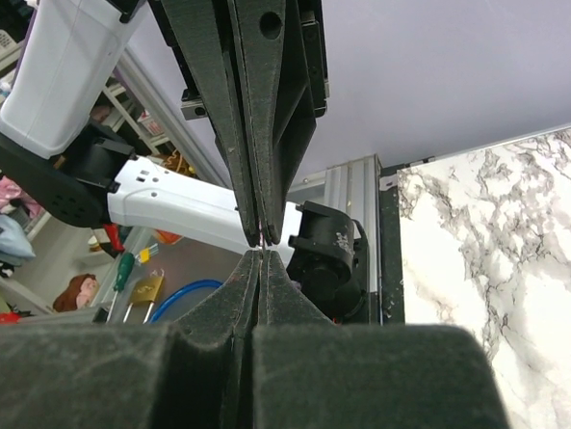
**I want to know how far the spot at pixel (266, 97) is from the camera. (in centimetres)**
About 14.0 cm from the camera.

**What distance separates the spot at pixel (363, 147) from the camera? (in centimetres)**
66.1 cm or so.

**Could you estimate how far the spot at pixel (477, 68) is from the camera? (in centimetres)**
It's roughly 53.5 cm from the lens.

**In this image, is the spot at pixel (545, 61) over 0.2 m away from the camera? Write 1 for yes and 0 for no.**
1

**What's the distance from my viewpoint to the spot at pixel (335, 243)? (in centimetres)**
39.3 cm, roughly.

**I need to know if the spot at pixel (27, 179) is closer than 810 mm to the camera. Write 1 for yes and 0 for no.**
1

